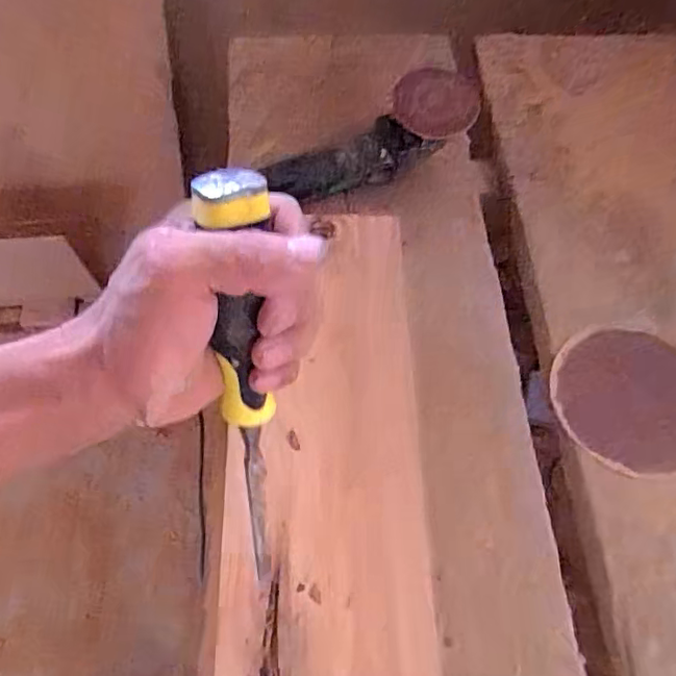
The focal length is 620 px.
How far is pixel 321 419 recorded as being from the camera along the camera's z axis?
0.502 metres

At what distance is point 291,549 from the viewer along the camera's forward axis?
1.455 feet

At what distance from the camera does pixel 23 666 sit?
108.9 centimetres

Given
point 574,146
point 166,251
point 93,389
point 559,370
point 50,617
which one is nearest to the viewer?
point 166,251

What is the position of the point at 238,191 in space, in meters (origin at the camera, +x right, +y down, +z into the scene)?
(-0.042, -0.059, 0.247)

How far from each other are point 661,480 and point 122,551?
985mm

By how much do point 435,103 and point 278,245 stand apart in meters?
0.600

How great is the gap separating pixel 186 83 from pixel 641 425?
0.912 metres

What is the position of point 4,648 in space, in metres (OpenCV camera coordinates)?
(-0.643, 0.599, 1.100)

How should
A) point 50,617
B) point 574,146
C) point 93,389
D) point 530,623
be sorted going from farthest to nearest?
point 50,617
point 574,146
point 530,623
point 93,389

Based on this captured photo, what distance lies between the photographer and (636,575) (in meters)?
0.615

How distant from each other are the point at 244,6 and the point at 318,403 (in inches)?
27.99

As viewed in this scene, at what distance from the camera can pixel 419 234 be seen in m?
0.804

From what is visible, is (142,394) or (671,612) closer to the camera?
(142,394)

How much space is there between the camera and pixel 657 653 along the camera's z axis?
1.927ft

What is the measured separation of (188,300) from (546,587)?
19.18 inches

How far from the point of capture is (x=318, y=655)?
0.413 meters

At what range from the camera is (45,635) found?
1.127 meters

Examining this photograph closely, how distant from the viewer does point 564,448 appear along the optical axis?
2.219 ft

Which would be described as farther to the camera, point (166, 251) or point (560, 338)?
point (560, 338)

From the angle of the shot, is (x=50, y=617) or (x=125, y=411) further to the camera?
(x=50, y=617)

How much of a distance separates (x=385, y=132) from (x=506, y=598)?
0.527 meters

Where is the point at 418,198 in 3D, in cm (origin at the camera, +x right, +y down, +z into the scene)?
(9.5, -17.8, 81.8)
